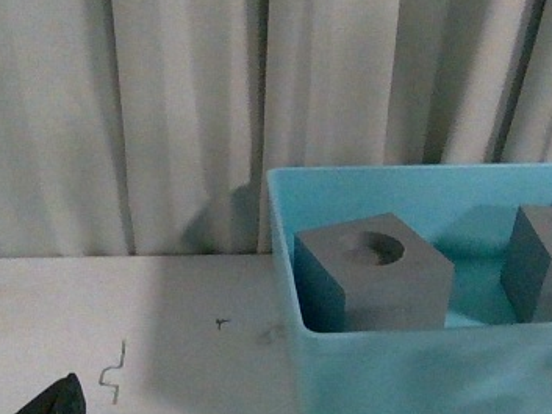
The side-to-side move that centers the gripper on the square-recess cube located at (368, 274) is 2.4in to the right.
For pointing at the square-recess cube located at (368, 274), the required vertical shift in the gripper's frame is down.
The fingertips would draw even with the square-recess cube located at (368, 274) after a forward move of 11.7in.
